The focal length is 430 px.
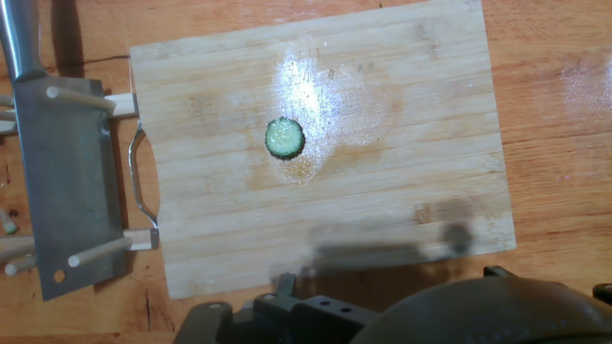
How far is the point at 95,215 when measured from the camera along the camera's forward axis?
386 mm

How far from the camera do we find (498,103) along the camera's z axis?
420 mm

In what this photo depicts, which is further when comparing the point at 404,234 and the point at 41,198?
the point at 404,234

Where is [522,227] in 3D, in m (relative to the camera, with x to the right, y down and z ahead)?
(0.205, 0.053, 0.423)

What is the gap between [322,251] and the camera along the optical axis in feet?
1.350

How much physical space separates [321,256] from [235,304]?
0.315 ft

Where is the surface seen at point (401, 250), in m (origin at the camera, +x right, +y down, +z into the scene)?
(0.085, 0.073, 0.411)

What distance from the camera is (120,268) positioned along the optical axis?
1.341ft

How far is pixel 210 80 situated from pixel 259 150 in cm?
8.0

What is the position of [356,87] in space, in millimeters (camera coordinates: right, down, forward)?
(41, -81, 407)

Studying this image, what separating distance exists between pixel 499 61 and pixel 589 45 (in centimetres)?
8.8

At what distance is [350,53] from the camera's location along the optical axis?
0.406 meters

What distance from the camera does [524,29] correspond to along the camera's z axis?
1.369ft

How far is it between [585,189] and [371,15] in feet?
0.873

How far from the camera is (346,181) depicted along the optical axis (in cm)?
40.9

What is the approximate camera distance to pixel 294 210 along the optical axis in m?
0.410

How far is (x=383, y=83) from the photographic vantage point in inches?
16.00

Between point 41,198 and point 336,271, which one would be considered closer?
point 41,198

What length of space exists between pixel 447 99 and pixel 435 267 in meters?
0.161

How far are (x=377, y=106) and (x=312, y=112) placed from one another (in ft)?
0.202

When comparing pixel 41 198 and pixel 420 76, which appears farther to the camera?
pixel 420 76
